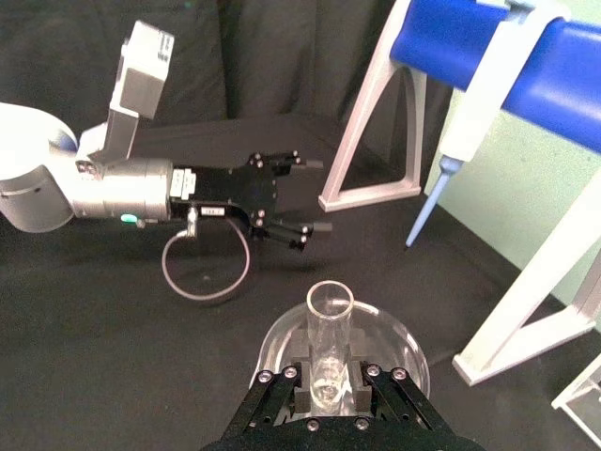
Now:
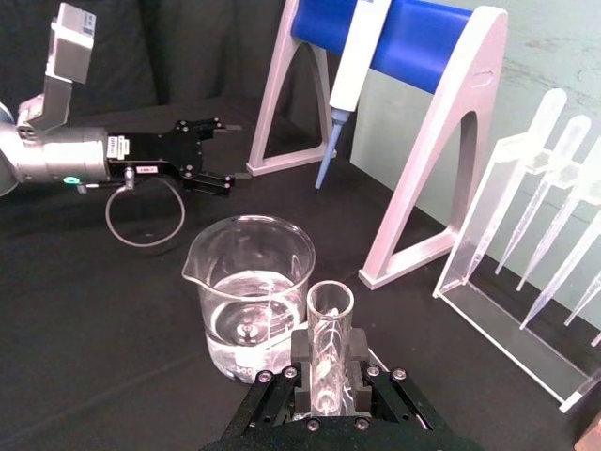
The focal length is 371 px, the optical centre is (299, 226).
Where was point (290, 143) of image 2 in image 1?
[367, 173]
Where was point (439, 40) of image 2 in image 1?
out of view
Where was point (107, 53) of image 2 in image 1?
[182, 64]
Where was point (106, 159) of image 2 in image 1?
[169, 198]
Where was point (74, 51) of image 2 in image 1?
[145, 81]
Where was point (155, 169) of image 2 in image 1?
[222, 211]
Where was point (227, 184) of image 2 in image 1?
[304, 237]
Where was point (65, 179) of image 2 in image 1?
[122, 217]
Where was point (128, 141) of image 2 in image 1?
[194, 176]
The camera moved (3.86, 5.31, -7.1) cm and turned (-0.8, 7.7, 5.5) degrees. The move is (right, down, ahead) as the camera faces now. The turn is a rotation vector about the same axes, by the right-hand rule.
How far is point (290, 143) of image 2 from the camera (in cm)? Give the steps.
Same point in image 1: (367, 173)
Lens distortion: small
Without the rotation = (367, 173) rotated by (0.8, -7.7, -5.5) degrees = (311, 165)
Disparity in y = 165 − 143 = 22 px
Pixels from centre = 165 − 226 = -61 px
Depth = (focal length × move down − pixels from centre × move ahead) ÷ disparity = (371 × 5.31 − (-61) × (-7.1)) ÷ 22 = (1970.01 − 433.1) ÷ 22 = 1536.91 ÷ 22 = 69.9 cm
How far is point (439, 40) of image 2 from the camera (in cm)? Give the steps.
Same point in image 1: out of view, so can't triangulate
Depth ≈ 32.8 cm
